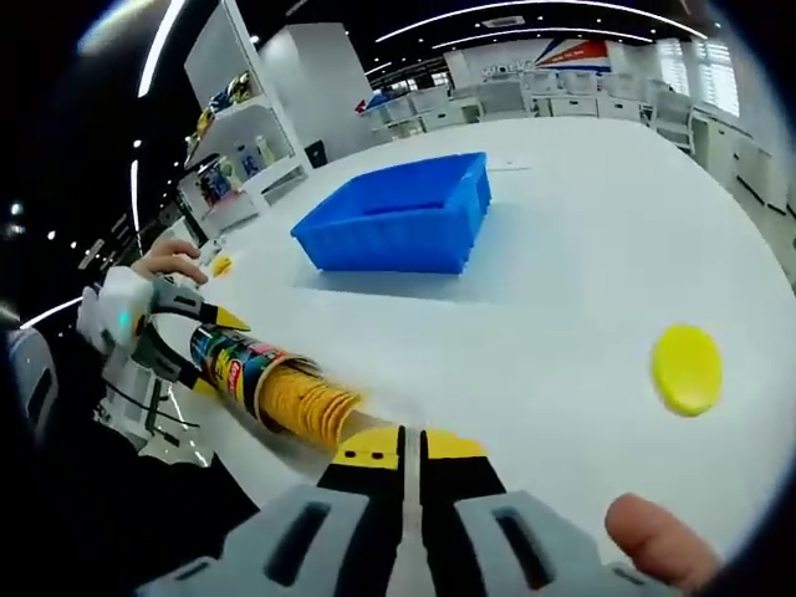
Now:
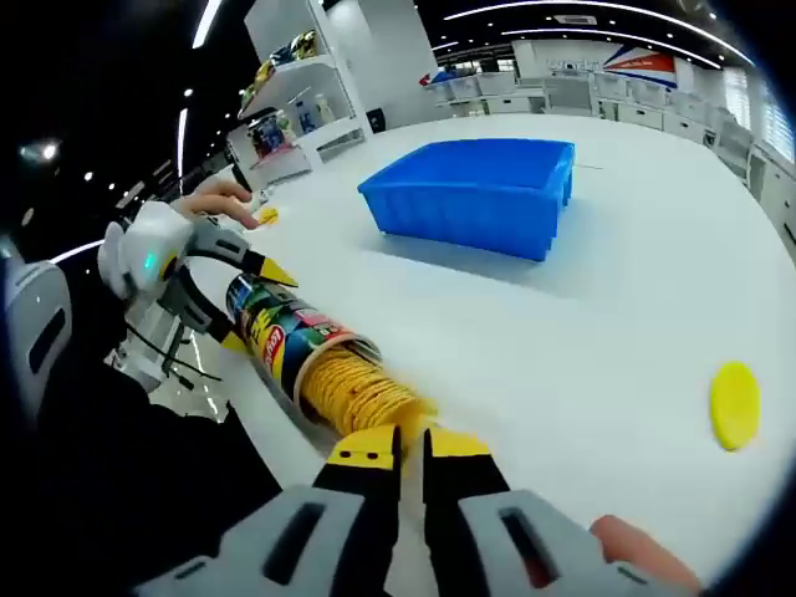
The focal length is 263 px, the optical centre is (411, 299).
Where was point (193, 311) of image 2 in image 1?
[164, 363]
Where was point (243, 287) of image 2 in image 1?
[203, 337]
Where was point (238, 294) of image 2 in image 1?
[200, 343]
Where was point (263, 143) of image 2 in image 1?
[211, 191]
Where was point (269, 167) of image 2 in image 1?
[219, 215]
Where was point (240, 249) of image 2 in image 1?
[196, 302]
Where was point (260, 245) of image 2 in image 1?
[217, 295]
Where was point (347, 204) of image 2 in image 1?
[289, 246]
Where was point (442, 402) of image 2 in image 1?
[379, 413]
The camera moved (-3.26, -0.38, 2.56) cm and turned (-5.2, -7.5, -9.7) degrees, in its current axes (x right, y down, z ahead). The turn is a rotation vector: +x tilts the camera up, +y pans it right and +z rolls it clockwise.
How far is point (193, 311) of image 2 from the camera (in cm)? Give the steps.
In image 1: (164, 363)
Lens distortion: too large to triangulate
Depth ~ 19.5 cm
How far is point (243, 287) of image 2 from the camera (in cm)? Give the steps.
In image 1: (203, 337)
Lens distortion: too large to triangulate
Depth ~ 22.9 cm
